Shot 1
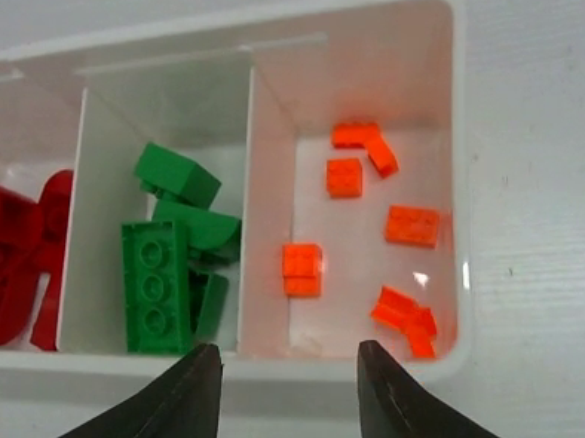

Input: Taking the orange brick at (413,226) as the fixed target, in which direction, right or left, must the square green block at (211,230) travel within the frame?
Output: right
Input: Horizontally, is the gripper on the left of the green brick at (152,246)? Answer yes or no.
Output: no
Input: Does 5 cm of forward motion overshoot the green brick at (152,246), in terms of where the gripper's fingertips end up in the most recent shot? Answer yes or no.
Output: no
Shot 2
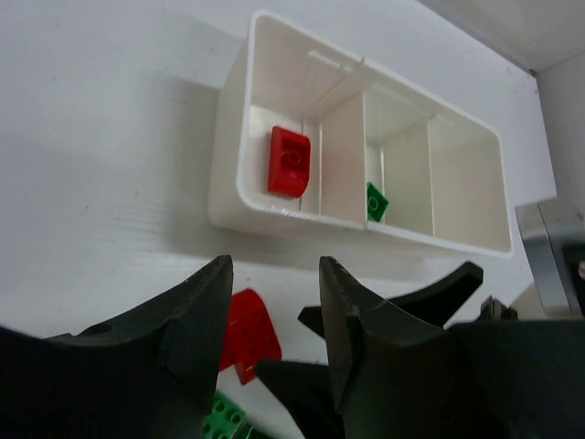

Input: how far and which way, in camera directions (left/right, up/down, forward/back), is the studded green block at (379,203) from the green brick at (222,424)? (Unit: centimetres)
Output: right 13.7, up 16.5, forward 10.8
